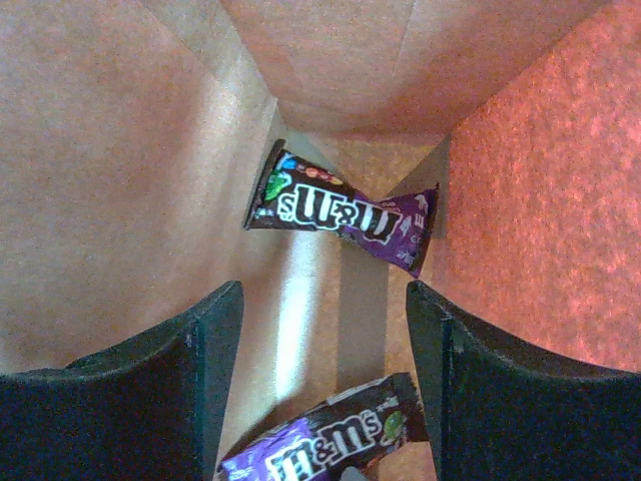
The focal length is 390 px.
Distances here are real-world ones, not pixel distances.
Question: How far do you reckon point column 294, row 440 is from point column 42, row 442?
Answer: About 210 millimetres

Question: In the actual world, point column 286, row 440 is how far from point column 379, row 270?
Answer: About 121 millimetres

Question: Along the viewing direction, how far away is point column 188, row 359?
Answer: About 91 millimetres

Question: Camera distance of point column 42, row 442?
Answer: About 50 millimetres

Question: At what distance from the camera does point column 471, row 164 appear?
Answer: About 216 millimetres

